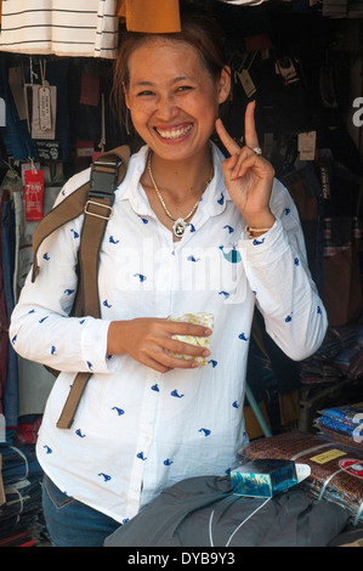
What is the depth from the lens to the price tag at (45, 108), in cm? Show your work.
Edge pixels: (44, 85), (45, 131)
Real size parallel to the image plane ~ 22.8 cm
Apparent size = sqrt((45 - 44)**2 + (131 - 85)**2) = 46 px
Focal length ~ 650 px
Distance = focal length * real size / apparent size = 650 * 22.8 / 46 = 322.2 cm
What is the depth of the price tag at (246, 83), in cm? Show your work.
Edge pixels: (241, 70), (252, 95)
Real size parallel to the image plane ~ 15.1 cm
Apparent size = sqrt((252 - 241)**2 + (95 - 70)**2) = 27 px
Distance = focal length * real size / apparent size = 650 * 15.1 / 27 = 363.5 cm
